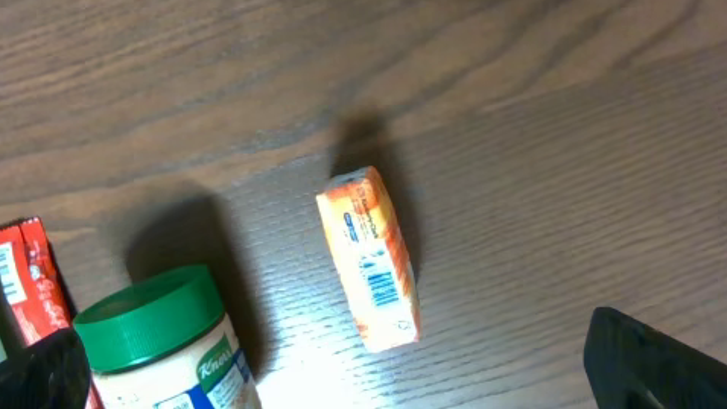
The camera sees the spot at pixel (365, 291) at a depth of 0.214 metres.
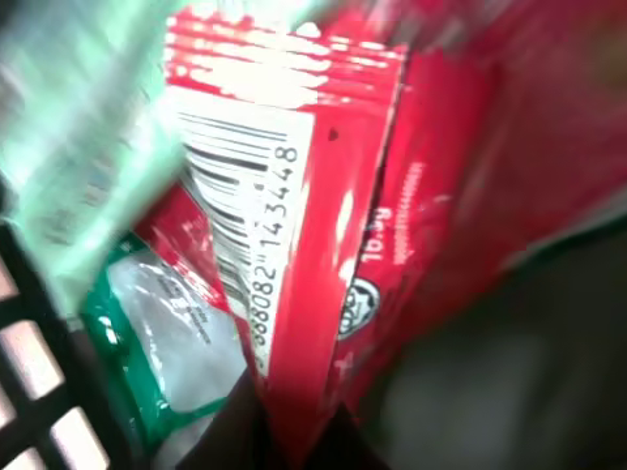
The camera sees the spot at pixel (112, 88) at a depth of 0.102 metres.
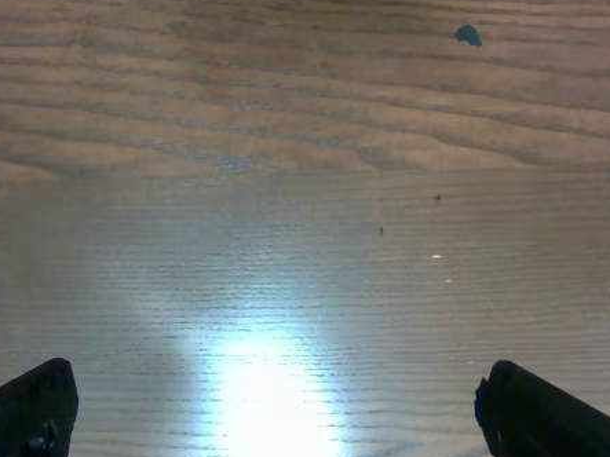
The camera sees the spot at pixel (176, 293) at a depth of 0.260 metres.
